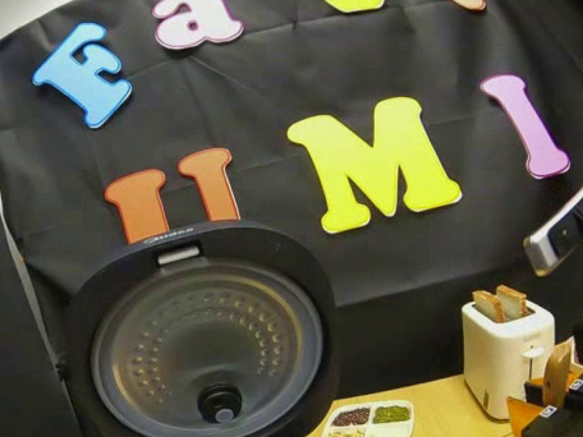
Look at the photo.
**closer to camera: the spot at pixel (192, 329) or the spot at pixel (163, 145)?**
The spot at pixel (192, 329).

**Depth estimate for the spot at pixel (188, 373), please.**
Roughly 31.2cm.

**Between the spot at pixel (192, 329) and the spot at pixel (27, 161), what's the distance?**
Roughly 91.6cm.

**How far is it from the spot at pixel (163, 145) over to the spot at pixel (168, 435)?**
Roughly 79.0cm.

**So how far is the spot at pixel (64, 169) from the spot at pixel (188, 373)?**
Roughly 85.4cm.

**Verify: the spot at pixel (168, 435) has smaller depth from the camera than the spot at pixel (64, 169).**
Yes.

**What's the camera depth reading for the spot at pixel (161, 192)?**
Roughly 92.7cm.

